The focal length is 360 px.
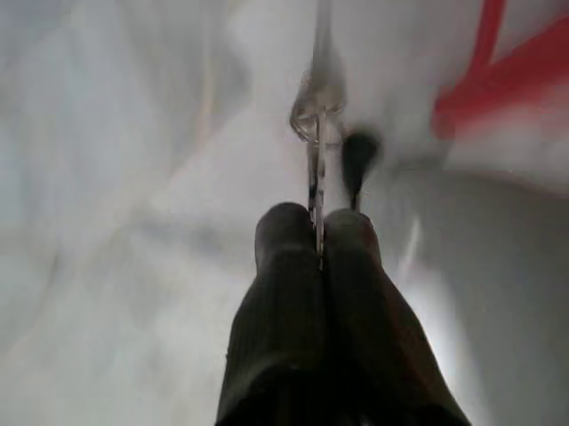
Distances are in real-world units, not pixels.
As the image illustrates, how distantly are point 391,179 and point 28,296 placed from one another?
2.532 feet

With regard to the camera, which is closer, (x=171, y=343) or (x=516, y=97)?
(x=516, y=97)

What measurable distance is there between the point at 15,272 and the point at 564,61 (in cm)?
95.4

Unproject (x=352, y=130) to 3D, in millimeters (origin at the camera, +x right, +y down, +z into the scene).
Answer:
(109, -136, 586)

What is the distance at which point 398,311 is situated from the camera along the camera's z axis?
0.062m

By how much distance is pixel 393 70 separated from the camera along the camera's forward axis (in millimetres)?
569

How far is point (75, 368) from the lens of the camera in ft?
2.509

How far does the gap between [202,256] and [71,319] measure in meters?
0.335

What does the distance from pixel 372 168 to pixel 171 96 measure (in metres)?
0.370

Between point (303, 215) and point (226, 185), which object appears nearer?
point (303, 215)

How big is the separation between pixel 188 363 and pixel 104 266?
248mm

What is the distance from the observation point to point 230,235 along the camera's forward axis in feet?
2.087

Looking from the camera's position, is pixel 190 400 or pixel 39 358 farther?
pixel 39 358

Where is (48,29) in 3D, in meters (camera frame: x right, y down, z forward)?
(-0.491, -0.381, 0.737)

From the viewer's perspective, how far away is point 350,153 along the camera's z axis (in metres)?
0.591

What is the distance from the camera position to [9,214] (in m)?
0.735

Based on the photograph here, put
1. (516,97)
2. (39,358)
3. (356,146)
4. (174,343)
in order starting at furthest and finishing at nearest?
(39,358) → (174,343) → (356,146) → (516,97)

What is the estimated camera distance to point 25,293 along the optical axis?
2.473ft

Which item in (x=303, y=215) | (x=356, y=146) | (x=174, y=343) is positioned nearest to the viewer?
(x=303, y=215)

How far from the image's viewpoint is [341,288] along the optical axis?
65 millimetres

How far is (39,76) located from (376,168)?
2.385ft

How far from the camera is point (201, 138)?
0.624 m

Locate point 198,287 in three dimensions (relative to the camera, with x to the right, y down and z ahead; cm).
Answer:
(-15.9, 13.6, 65.8)
